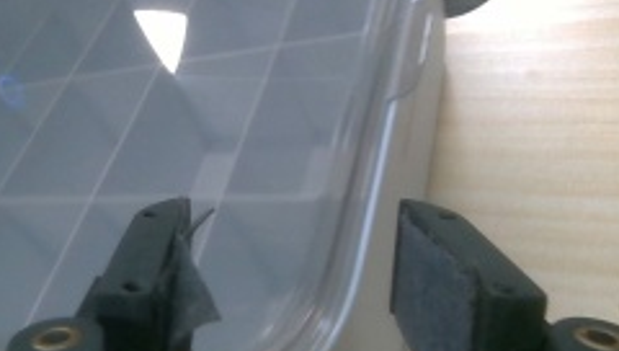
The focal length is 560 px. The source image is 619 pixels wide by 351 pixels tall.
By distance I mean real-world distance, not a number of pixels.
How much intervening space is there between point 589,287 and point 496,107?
3.74 inches

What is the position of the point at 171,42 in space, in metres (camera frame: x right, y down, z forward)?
(-0.066, -0.063, 0.263)

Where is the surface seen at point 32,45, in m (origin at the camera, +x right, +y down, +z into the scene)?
(-0.156, -0.074, 0.302)

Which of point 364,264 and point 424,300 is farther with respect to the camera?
point 364,264

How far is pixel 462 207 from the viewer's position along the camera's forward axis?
24.0 centimetres

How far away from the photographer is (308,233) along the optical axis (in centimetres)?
14.7

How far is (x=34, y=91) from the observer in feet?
0.904

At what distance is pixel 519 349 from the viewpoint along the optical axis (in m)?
0.076

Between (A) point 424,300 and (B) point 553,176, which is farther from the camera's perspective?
(B) point 553,176

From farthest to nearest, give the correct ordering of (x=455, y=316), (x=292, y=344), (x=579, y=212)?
1. (x=579, y=212)
2. (x=292, y=344)
3. (x=455, y=316)

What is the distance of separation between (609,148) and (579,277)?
0.060 meters

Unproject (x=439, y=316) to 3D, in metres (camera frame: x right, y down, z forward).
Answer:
(0.019, 0.021, 0.086)

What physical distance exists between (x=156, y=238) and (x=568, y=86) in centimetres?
23.0

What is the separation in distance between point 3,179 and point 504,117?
8.98 inches

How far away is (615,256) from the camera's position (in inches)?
8.30

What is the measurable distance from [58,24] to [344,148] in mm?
222

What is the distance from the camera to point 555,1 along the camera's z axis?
0.984ft

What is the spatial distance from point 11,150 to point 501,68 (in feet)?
0.778

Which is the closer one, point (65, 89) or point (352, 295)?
point (352, 295)

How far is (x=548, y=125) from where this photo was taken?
0.833 feet

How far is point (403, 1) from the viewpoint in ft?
0.662

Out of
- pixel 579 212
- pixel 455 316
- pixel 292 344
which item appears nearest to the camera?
pixel 455 316

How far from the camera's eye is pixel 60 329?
6.6 cm
